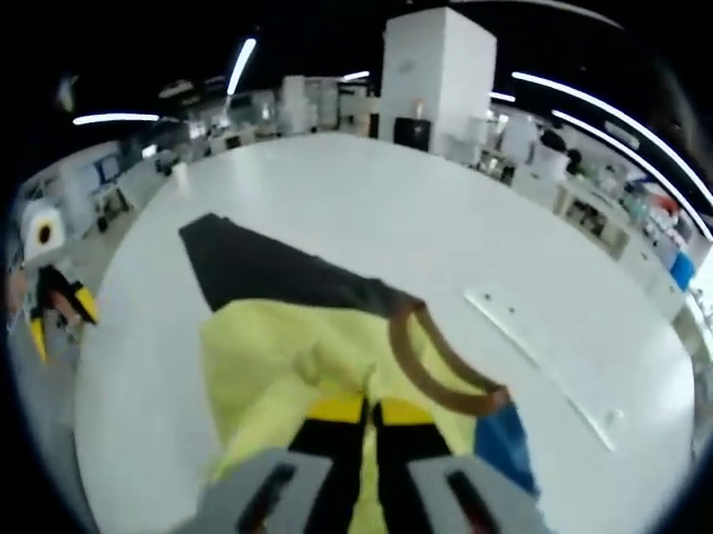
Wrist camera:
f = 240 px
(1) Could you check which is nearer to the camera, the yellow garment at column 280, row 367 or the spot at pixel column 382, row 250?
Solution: That's the yellow garment at column 280, row 367.
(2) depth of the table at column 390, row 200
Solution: Depth: 43.5 cm.
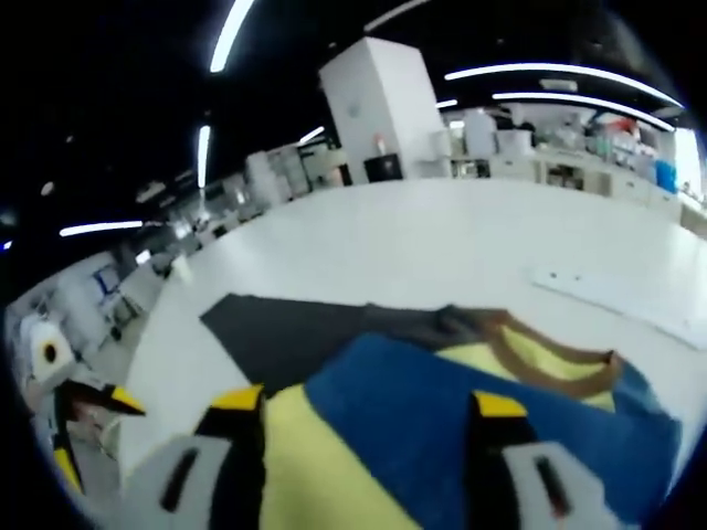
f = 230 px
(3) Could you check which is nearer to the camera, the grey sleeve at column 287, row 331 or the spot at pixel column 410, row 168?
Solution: That's the grey sleeve at column 287, row 331.
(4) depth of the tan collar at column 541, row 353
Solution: Depth: 14.1 cm.
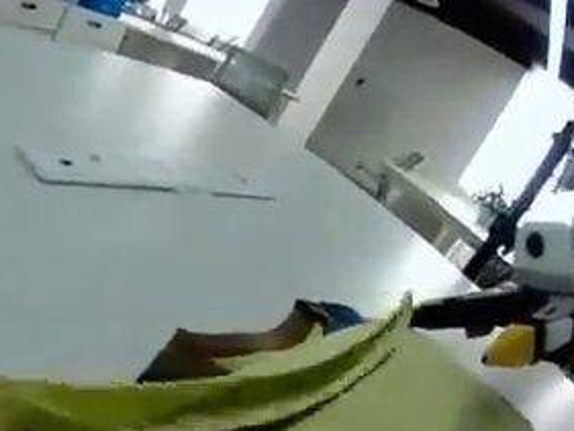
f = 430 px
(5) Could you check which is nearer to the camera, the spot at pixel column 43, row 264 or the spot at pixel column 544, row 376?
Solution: That's the spot at pixel column 43, row 264.
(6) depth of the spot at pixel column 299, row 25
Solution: Depth: 431.8 cm.
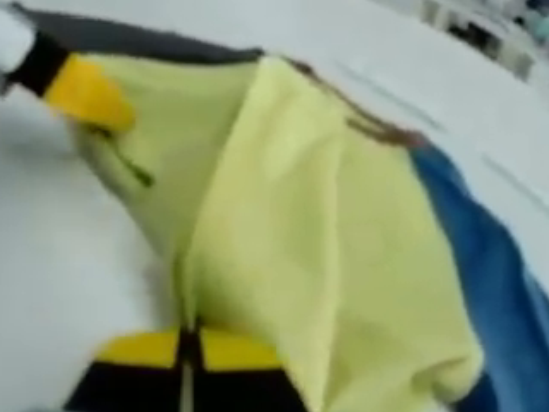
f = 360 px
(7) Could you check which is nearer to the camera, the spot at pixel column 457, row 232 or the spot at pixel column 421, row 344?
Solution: That's the spot at pixel column 421, row 344.
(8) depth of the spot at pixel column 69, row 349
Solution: Depth: 11.0 cm.
